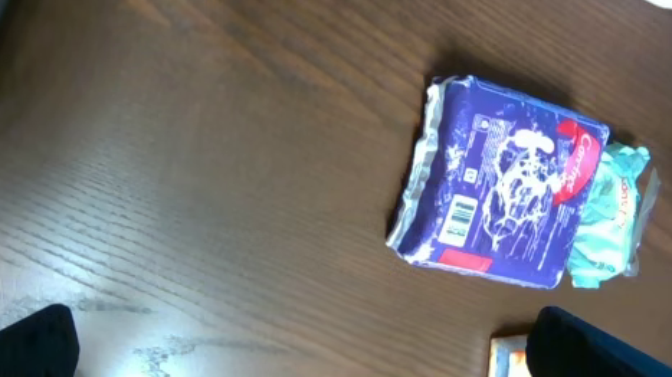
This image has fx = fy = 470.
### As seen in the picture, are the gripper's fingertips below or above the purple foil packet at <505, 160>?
The gripper's fingertips appear below the purple foil packet at <505, 160> in the picture.

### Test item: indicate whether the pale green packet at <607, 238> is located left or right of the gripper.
Right, that's it.

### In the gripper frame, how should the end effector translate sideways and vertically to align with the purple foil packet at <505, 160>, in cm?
In gripper coordinates, pointing the fingers straight at the purple foil packet at <505, 160> calls for a shift of 13.3 centimetres to the right and 5.6 centimetres down.

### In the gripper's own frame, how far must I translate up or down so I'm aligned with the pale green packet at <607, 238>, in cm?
In gripper coordinates, the vertical correction needed to align with the pale green packet at <607, 238> is 12.9 centimetres down.

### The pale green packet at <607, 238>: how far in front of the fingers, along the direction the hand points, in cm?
Around 22.0 centimetres forward.

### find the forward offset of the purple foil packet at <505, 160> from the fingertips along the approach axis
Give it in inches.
Roughly 8.0 inches.

